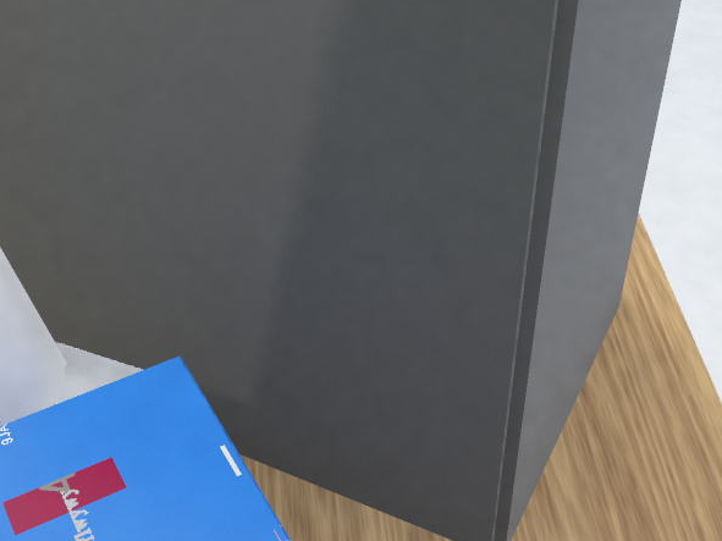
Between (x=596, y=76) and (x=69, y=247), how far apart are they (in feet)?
0.834

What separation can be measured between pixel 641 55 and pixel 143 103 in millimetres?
196

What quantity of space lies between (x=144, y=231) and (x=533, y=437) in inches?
7.40

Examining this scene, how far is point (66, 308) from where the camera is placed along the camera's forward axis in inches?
21.02

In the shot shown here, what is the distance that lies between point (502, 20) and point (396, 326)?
0.480 ft

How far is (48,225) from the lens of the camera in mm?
497

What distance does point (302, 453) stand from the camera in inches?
20.44

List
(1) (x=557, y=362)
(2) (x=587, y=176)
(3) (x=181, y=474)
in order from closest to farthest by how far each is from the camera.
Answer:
1. (3) (x=181, y=474)
2. (2) (x=587, y=176)
3. (1) (x=557, y=362)

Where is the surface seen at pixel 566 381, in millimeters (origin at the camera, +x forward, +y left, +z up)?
(516, -96, -52)

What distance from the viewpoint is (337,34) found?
1.166ft

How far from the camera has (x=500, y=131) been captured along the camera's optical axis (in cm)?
35.0

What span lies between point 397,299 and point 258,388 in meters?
0.109

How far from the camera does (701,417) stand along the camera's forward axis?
559mm

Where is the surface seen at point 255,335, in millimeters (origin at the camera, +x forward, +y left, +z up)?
(477, 45, -28)

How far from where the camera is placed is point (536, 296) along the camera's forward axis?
39.2 centimetres

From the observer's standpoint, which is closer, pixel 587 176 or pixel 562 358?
pixel 587 176

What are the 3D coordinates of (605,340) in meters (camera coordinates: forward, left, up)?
(0.599, -0.132, -0.038)

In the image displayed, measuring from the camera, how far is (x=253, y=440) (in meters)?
0.531

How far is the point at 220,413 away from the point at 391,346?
0.126 m

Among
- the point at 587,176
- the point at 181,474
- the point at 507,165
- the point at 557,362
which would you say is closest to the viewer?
the point at 181,474

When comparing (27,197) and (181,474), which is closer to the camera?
(181,474)

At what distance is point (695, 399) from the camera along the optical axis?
1.861 feet

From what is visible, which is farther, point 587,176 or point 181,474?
point 587,176
